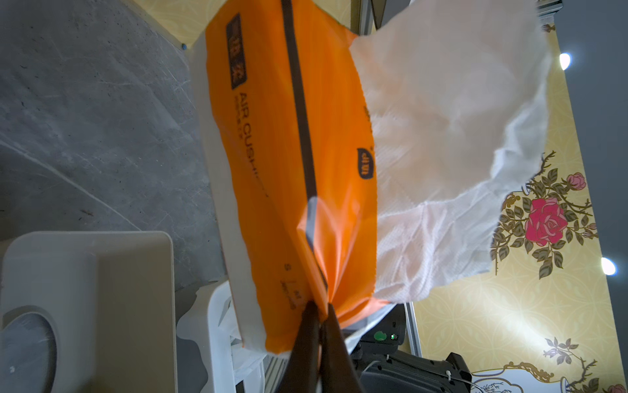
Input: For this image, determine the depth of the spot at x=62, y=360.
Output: About 7.8 inches from the camera.
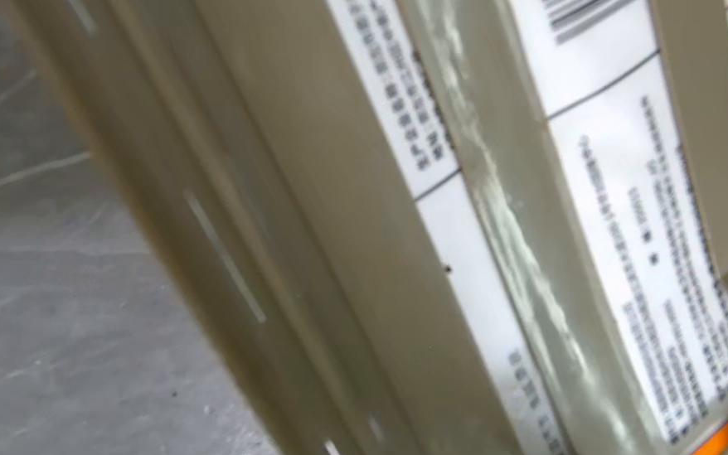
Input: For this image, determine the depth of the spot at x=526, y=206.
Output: About 3.4 inches from the camera.
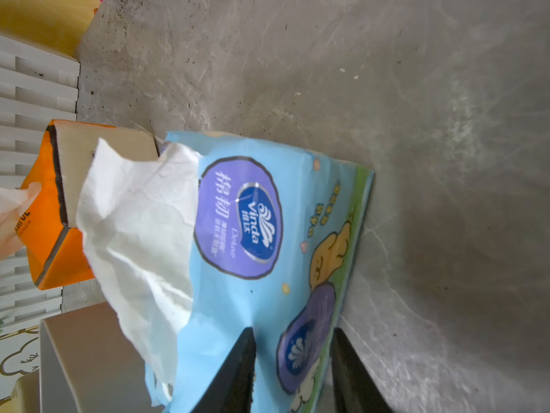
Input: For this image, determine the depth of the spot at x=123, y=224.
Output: About 5.0 inches from the camera.
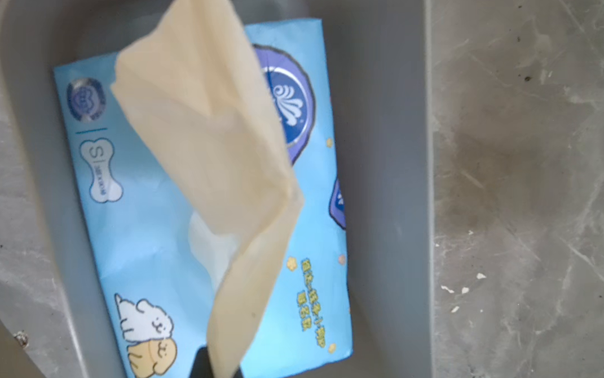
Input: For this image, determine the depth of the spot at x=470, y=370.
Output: About 11.8 inches from the camera.
